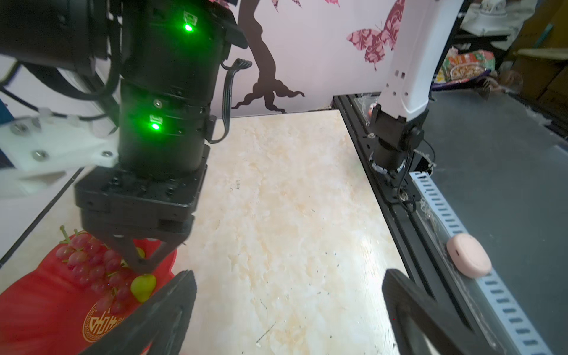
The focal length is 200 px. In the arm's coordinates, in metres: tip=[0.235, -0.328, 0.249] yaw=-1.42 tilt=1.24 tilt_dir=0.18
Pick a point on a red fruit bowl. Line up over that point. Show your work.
Red fruit bowl: pixel (52, 321)
Where the gripper would land: (304, 343)
Offset right in the picture: about -0.365 m
Offset up in the picture: about 0.029 m
Picture right, in the arm's axes = (cos(yaw), sin(yaw)) = (cos(-1.42), sin(-1.42)) = (0.150, -0.989)
Picture up, in the arm's axes = (-sin(yaw), cos(yaw)) = (0.989, 0.150)
Move = offset right * picture right + offset up * picture up = -0.365 * (0.150, -0.989) + 0.029 * (0.989, 0.150) = (-0.026, 0.365) m
New position = tip + move = (0.235, -0.328) + (-0.026, 0.365) = (0.209, 0.037) m
Length of the move = sqrt((-0.026)^2 + 0.365^2) = 0.366 m
Lined up before moving (within 0.02 m)? 0.366 >= 0.02, so no
